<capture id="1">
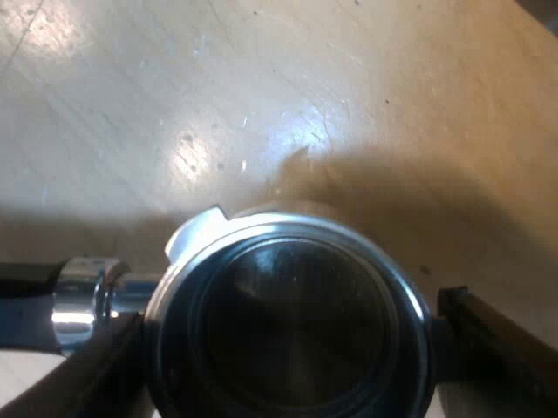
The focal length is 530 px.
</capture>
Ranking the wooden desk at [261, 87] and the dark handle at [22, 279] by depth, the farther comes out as the wooden desk.
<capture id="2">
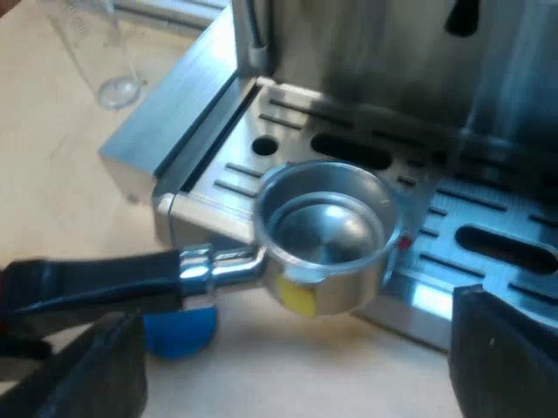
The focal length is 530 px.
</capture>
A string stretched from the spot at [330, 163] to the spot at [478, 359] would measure 14 cm.
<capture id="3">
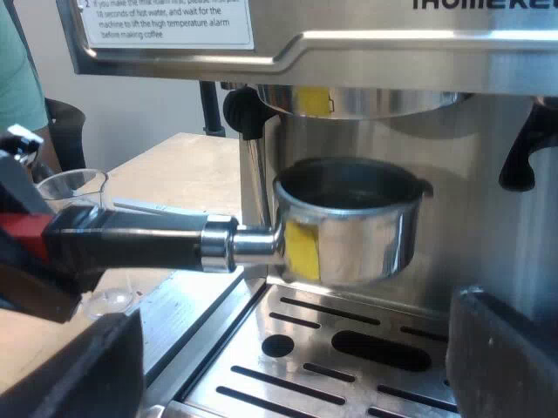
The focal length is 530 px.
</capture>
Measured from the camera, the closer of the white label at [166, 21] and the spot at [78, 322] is the white label at [166, 21].
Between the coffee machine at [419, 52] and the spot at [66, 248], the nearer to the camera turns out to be the coffee machine at [419, 52].
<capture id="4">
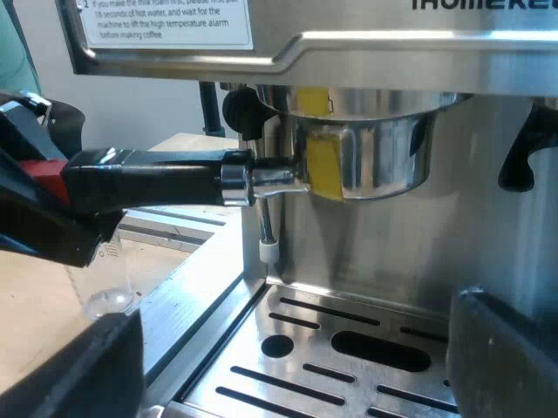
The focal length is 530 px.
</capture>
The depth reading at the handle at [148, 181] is 23 cm.
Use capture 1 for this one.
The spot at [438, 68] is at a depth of 15 cm.
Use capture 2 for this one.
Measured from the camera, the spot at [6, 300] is 21 cm away.
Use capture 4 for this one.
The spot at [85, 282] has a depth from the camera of 42 cm.
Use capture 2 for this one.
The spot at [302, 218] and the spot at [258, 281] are 3 cm apart.
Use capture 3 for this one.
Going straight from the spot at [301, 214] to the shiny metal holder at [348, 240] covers 2 cm.
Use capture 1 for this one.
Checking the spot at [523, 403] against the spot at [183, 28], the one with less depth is the spot at [523, 403].
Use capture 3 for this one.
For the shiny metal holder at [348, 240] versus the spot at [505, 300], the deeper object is the spot at [505, 300].
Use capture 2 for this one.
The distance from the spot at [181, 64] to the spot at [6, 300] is 27 cm.
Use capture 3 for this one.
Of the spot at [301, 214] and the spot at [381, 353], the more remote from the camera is the spot at [381, 353].
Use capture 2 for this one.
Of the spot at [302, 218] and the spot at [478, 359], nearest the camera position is the spot at [478, 359].
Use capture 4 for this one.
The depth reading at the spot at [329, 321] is 32 cm.
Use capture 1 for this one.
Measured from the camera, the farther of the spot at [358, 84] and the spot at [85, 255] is the spot at [85, 255].
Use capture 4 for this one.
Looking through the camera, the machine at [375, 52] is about 16 cm away.
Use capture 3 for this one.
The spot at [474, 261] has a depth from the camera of 30 cm.
